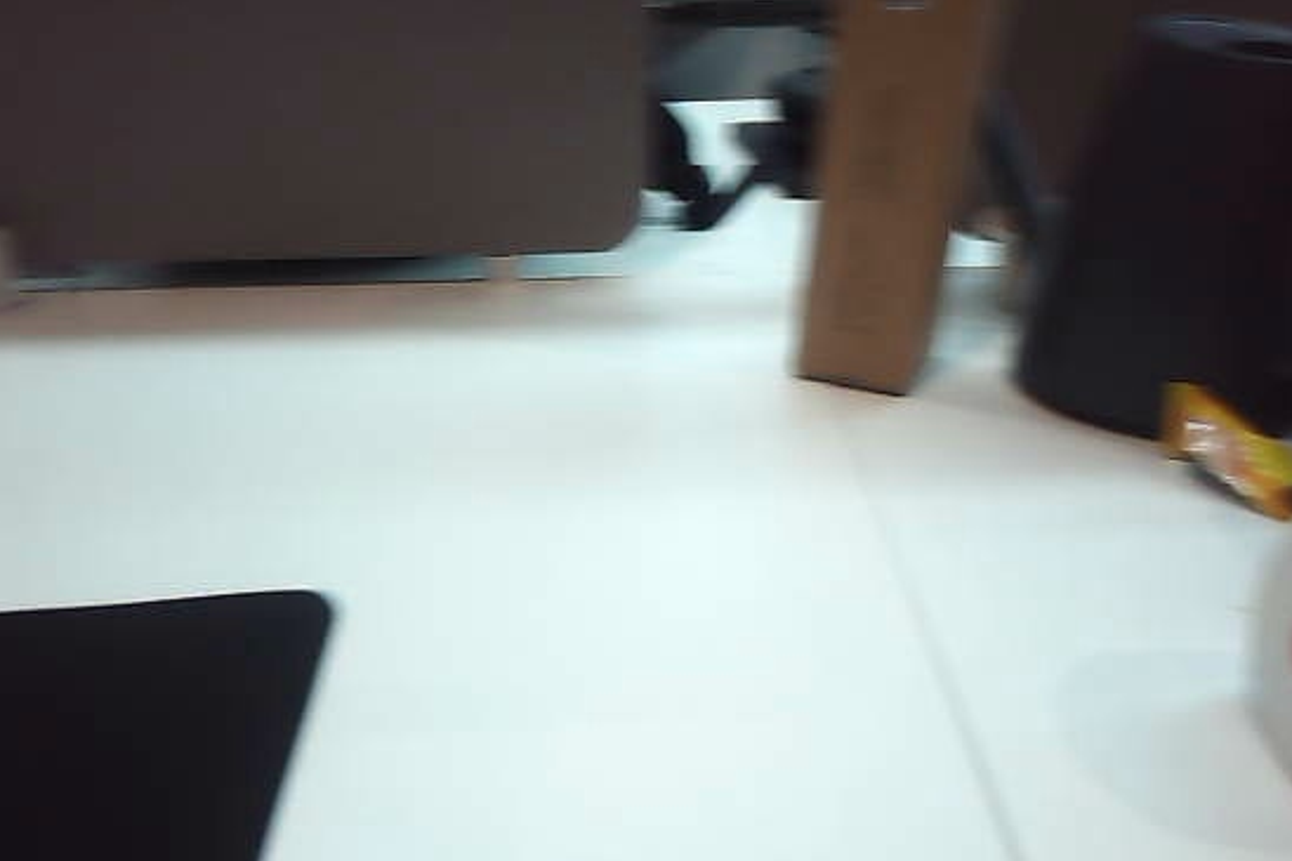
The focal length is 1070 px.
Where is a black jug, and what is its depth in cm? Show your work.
Location: (1180, 272)
Opposite edges: (1144, 434), (1241, 23)
Apparent span = √((1241 - 1144)² + (434 - 23)²) = 422 px
True span ≈ 18.9 cm
Distance = focal length × true span / apparent span = 1070 × 18.9 / 422 = 47.9 cm
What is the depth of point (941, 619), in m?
0.392
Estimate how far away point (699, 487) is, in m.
0.486
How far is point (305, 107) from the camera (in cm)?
68.1
